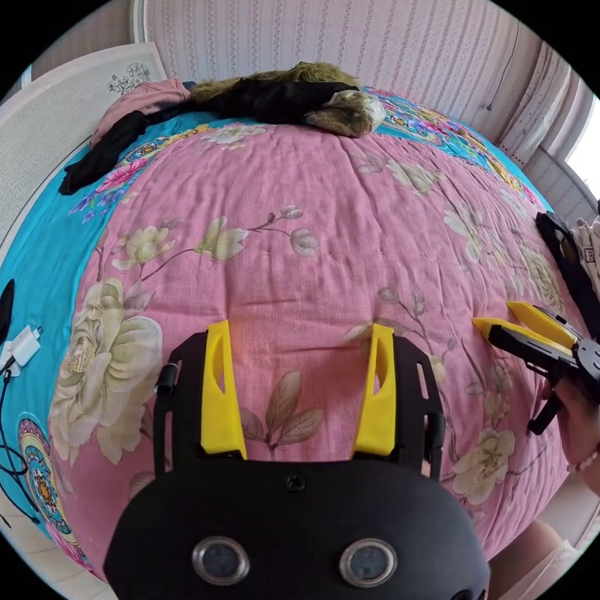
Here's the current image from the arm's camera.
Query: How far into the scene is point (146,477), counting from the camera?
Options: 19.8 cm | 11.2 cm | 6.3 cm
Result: 11.2 cm
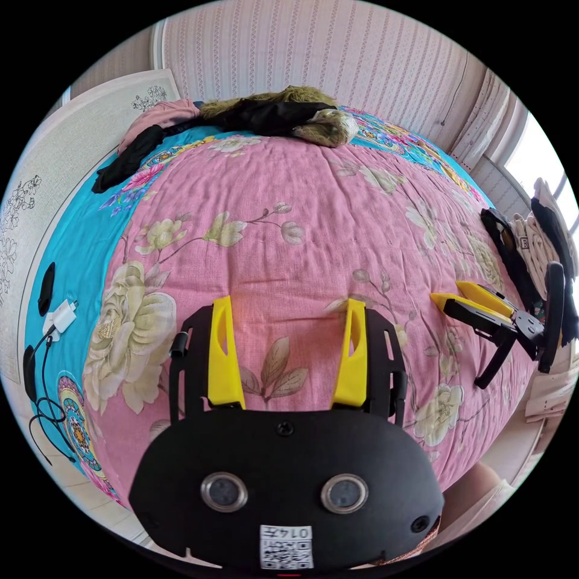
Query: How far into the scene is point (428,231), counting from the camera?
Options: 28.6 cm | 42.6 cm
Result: 28.6 cm
